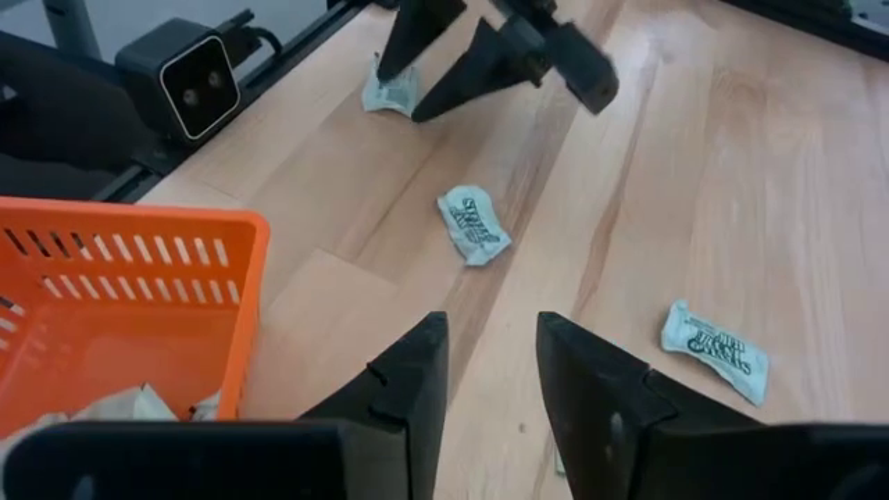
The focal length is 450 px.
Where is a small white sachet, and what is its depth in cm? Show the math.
Pixel: (692, 338)
Endpoints: (667, 321), (766, 380)
Span in the image = sqrt((766 - 667)^2 + (380 - 321)^2) = 115 px
Actual span: about 5.5 cm
Distance from the camera = focal length * actual span / span in the image = 450 * 5.5 / 115 = 21.5 cm
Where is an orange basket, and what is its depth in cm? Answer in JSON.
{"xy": [131, 278], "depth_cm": 18.0}
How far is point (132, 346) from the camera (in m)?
0.183
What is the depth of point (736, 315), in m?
0.242
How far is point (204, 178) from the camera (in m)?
0.235
